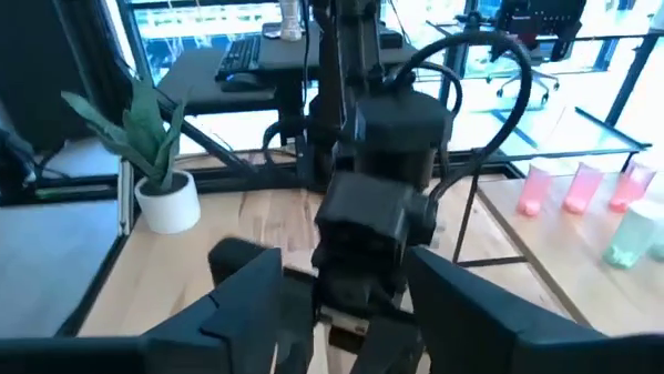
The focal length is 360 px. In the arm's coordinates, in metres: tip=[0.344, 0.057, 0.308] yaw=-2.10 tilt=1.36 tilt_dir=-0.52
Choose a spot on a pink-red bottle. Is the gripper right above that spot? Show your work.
Pink-red bottle: pixel (635, 179)
Going straight down, the gripper lands: below the image
Error right in the image ≈ 0.318 m
Error up in the image ≈ 0.245 m
Image right, in the arm's axes = (cos(yaw), sin(yaw)) = (cos(-2.10), sin(-2.10)) = (-0.505, -0.863)
Image up, in the arm's axes = (-sin(yaw), cos(yaw)) = (0.863, -0.505)
Move = error right × image right + error up × image up = 0.318 × (-0.505, -0.863) + 0.245 × (0.863, -0.505) = (0.051, -0.398) m
Goal = tip + move = (0.344, 0.057) + (0.051, -0.398) = (0.395, -0.341) m
Distance to move = √(0.051² + (-0.398)²) = 0.401 m
Lined up (within 0.02 m)? 0.401 ≥ 0.02, so no
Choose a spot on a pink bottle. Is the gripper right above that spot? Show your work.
Pink bottle: pixel (589, 175)
Going straight down, the gripper lands: below the image
Error right in the image ≈ 0.266 m
Error up in the image ≈ 0.242 m
Image right, in the arm's axes = (cos(yaw), sin(yaw)) = (cos(-2.10), sin(-2.10)) = (-0.505, -0.863)
Image up, in the arm's axes = (-sin(yaw), cos(yaw)) = (0.863, -0.505)
Move = error right × image right + error up × image up = 0.266 × (-0.505, -0.863) + 0.242 × (0.863, -0.505) = (0.075, -0.352) m
Goal = tip + move = (0.344, 0.057) + (0.075, -0.352) = (0.419, -0.295) m
Distance to move = √(0.075² + (-0.352)²) = 0.360 m
Lined up (within 0.02 m)? 0.360 ≥ 0.02, so no
